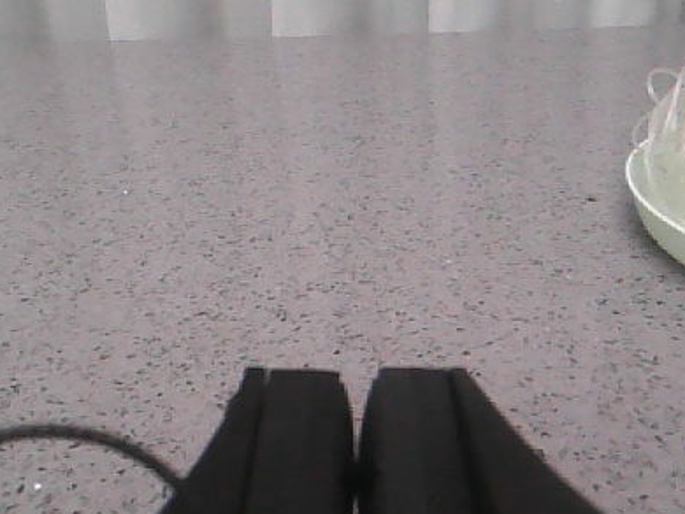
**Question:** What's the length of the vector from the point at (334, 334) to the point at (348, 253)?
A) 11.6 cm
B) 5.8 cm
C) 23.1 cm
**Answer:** B) 5.8 cm

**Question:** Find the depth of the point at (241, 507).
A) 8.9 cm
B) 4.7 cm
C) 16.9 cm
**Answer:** A) 8.9 cm

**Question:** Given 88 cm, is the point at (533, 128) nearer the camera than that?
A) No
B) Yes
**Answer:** B) Yes

